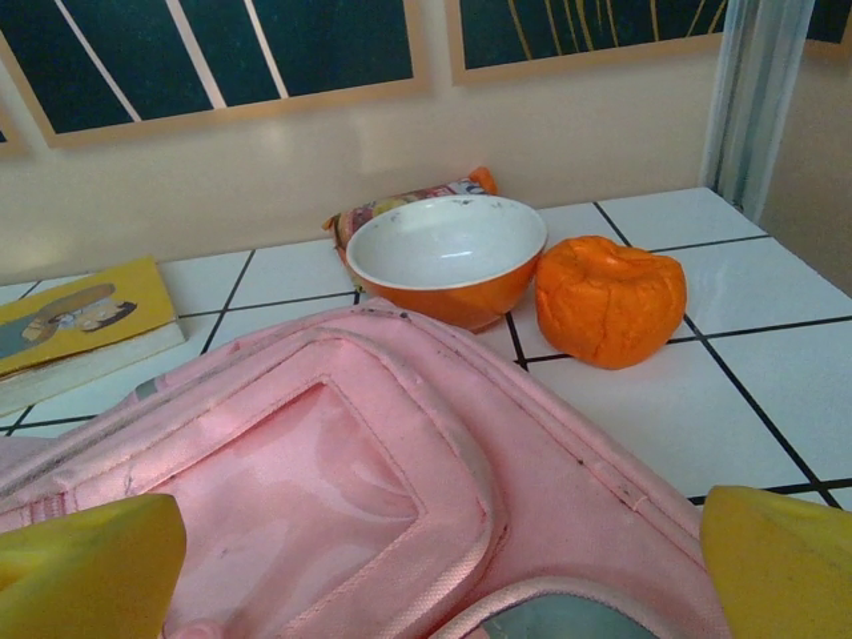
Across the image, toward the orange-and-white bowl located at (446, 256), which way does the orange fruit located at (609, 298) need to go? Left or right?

left

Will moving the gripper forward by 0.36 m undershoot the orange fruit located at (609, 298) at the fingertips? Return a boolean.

False

